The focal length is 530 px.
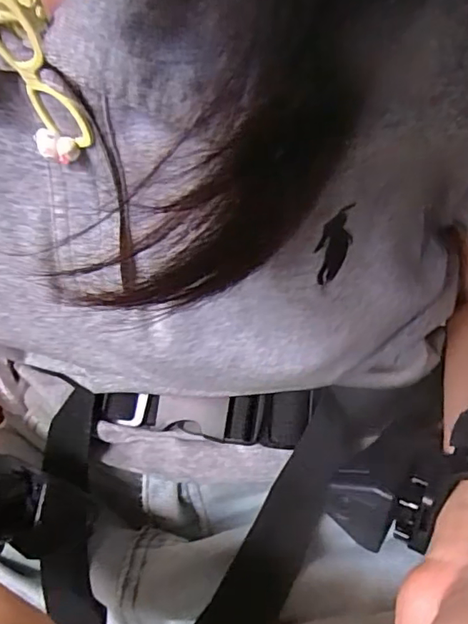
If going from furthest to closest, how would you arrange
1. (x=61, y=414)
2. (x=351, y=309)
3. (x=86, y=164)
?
(x=61, y=414) → (x=351, y=309) → (x=86, y=164)

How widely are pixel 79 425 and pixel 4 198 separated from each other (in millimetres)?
129

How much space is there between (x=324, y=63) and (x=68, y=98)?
0.075 meters

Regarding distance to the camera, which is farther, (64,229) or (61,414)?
(61,414)

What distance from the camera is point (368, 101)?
0.514 feet

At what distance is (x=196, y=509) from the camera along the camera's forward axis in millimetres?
280

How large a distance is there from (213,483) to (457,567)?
4.83 inches

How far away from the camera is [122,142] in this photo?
0.580 feet

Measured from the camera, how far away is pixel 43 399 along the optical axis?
308 millimetres

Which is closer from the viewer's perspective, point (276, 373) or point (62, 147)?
point (62, 147)

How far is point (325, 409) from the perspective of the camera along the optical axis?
27.2cm

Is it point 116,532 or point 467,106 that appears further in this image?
point 116,532

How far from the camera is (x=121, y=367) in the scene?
0.243 metres

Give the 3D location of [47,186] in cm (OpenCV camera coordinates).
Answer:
(-6.9, -4.6, 19.8)

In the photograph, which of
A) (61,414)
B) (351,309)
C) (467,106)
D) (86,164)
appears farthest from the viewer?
(61,414)

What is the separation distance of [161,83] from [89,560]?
0.226m

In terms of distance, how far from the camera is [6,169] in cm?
19.6

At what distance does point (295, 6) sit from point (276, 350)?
0.416 ft

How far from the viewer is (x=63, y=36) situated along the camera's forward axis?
141mm

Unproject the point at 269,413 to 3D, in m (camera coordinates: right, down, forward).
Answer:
(0.018, 0.052, 0.270)

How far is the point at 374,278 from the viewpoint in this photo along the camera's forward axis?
0.688 ft

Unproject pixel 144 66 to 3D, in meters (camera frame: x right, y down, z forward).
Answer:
(-0.023, -0.064, 0.142)

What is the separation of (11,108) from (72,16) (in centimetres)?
6.1
